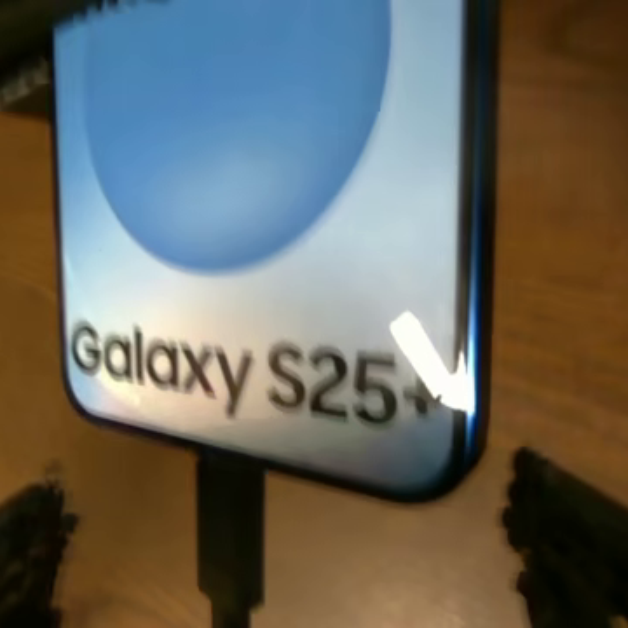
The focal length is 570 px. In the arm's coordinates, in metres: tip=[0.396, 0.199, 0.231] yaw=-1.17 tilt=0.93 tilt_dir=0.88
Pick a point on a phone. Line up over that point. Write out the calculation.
Phone: pixel (274, 122)
Where the gripper would land: (262, 519)
Offset right in the image: about 0.021 m
Offset up in the image: about 0.050 m
Image right, in the arm's axes = (cos(yaw), sin(yaw)) = (cos(-1.17), sin(-1.17)) = (0.390, -0.921)
Image up, in the arm's axes = (-sin(yaw), cos(yaw)) = (0.921, 0.390)
Move = offset right * image right + offset up * image up = 0.021 * (0.390, -0.921) + 0.050 * (0.921, 0.390) = (0.054, 0.000) m
New position = tip + move = (0.396, 0.199) + (0.054, 0.000) = (0.450, 0.199) m
Length of the move = sqrt(0.054^2 + 0.000^2) = 0.054 m
Already lined up (within 0.02 m)? 0.054 >= 0.02, so no
